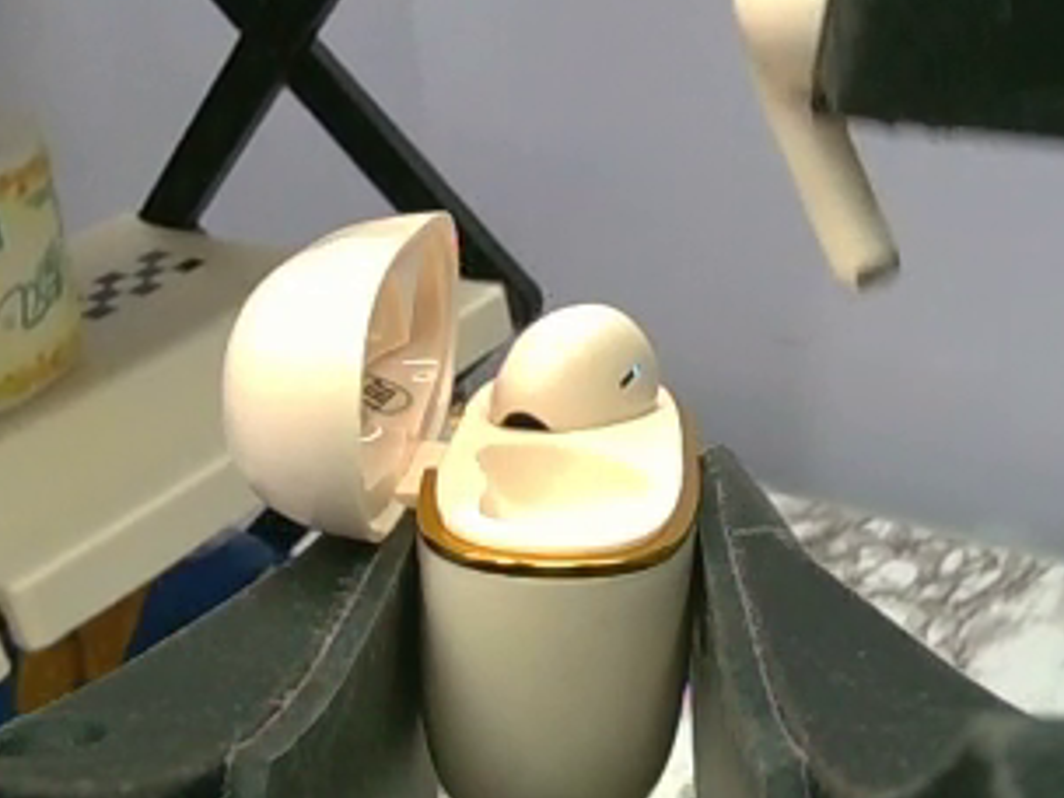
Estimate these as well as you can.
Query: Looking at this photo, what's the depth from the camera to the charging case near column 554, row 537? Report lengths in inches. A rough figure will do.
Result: Approximately 4 inches.
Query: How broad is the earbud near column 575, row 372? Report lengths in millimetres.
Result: Approximately 15 millimetres.
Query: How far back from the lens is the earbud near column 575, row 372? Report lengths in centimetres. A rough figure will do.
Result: Approximately 13 centimetres.
